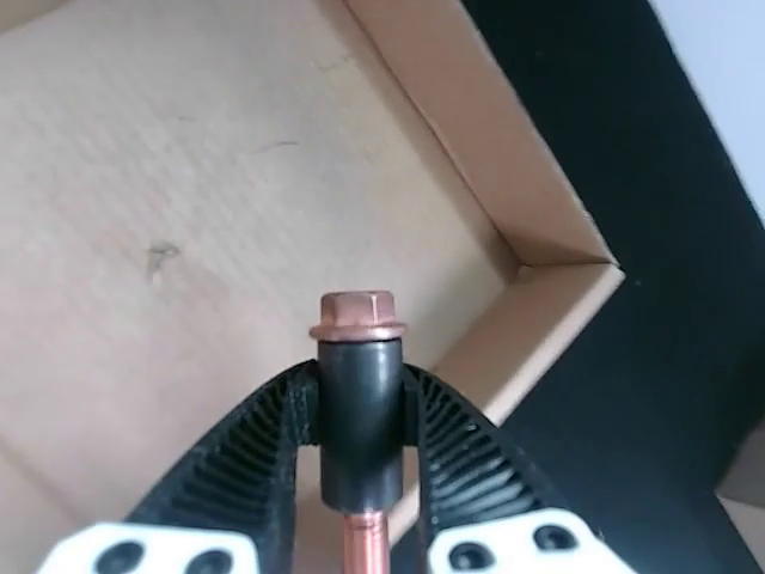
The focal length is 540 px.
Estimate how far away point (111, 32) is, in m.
0.15
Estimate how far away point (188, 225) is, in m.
0.15
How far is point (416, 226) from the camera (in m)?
0.19
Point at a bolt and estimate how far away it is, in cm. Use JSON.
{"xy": [356, 313], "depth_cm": 11.3}
